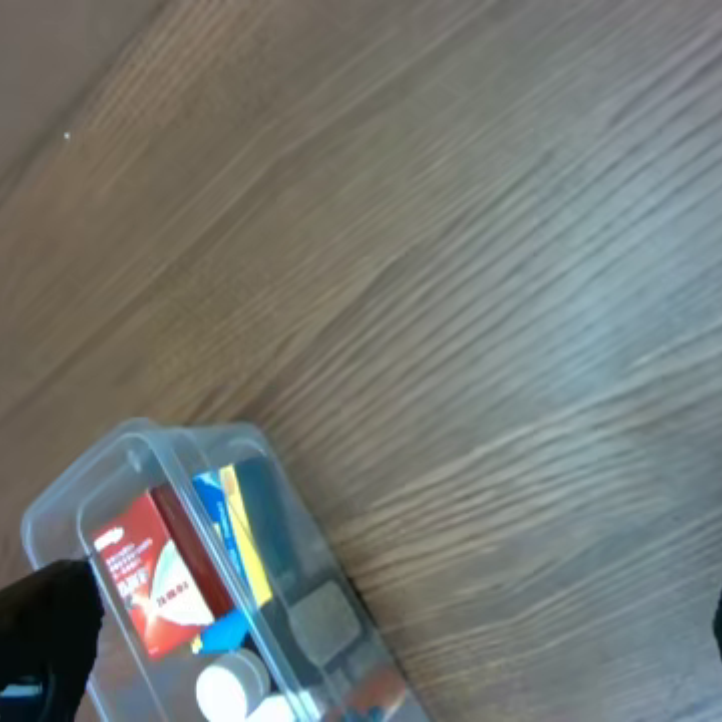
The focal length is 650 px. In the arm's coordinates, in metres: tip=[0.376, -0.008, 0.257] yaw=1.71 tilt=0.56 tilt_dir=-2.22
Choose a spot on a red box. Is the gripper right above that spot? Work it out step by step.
Red box: pixel (149, 548)
Spot straight below the gripper: (609, 404)
Error right in the image ≈ -0.255 m
Error up in the image ≈ -0.092 m
Image right, in the arm's axes = (cos(yaw), sin(yaw)) = (cos(1.71), sin(1.71)) = (-0.139, 0.990)
Image up, in the arm's axes = (-sin(yaw), cos(yaw)) = (-0.990, -0.139)
Move = error right × image right + error up × image up = -0.255 × (-0.139, 0.990) + (-0.092) × (-0.990, -0.139) = (0.127, -0.240) m
Target = tip + move = (0.376, -0.008) + (0.127, -0.240) = (0.503, -0.248) m
Distance to move = √(0.127² + (-0.240)²) = 0.272 m
Lined up (within 0.02 m)? 0.272 ≥ 0.02, so no
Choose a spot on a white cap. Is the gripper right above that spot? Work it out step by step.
White cap: pixel (233, 684)
Spot straight below the gripper: (609, 404)
Error right in the image ≈ -0.162 m
Error up in the image ≈ -0.135 m
Image right, in the arm's axes = (cos(yaw), sin(yaw)) = (cos(1.71), sin(1.71)) = (-0.139, 0.990)
Image up, in the arm's axes = (-sin(yaw), cos(yaw)) = (-0.990, -0.139)
Move = error right × image right + error up × image up = -0.162 × (-0.139, 0.990) + (-0.135) × (-0.990, -0.139) = (0.156, -0.142) m
Target = tip + move = (0.376, -0.008) + (0.156, -0.142) = (0.532, -0.150) m
Distance to move = √(0.156² + (-0.142)²) = 0.211 m
Lined up (within 0.02 m)? 0.211 ≥ 0.02, so no
